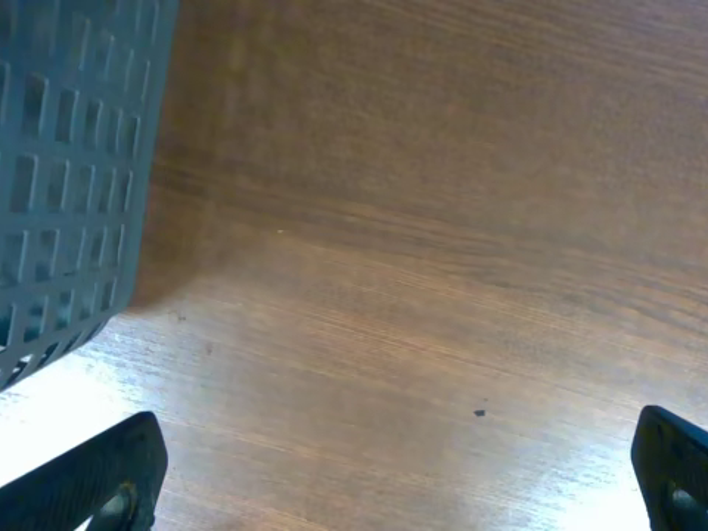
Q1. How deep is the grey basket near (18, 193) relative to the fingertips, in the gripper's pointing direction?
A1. 142 mm

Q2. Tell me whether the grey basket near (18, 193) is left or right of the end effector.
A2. Left

